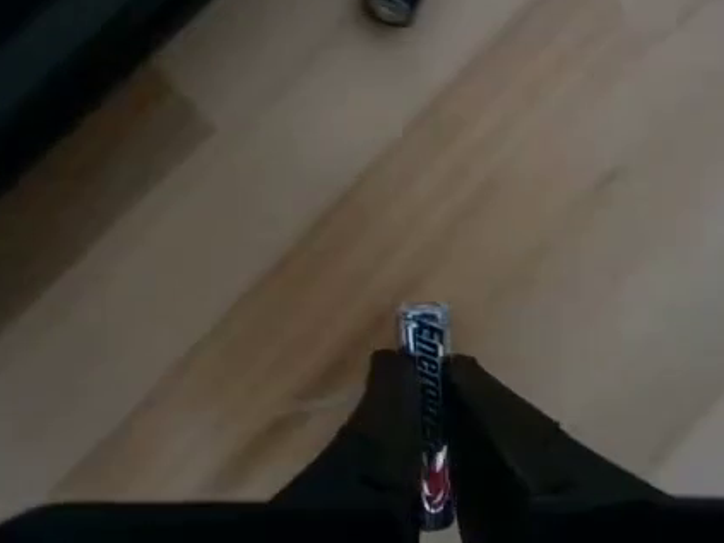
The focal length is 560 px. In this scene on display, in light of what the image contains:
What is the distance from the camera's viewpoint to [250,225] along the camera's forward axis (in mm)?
86

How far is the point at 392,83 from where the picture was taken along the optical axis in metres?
0.086

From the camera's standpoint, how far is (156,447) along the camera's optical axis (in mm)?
88

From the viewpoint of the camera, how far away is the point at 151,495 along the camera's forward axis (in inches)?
3.52

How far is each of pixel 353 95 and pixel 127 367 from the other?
0.179ft

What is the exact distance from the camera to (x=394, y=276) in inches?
3.55

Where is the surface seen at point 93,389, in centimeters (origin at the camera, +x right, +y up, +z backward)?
(-4.1, -1.8, -8.6)

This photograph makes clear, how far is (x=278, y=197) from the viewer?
0.086 m

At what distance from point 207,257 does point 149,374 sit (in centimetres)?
2.0

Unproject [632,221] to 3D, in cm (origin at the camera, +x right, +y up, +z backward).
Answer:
(4.7, 0.9, -9.5)

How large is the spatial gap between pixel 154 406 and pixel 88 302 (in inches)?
0.75

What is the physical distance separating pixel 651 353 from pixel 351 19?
77 millimetres

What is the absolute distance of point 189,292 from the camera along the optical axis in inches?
3.39

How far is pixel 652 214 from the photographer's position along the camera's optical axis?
95mm

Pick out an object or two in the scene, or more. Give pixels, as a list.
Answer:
- battery (425, 413)
